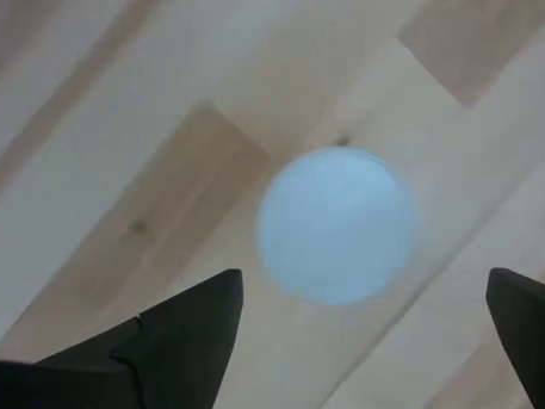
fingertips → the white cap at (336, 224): 0.019 meters
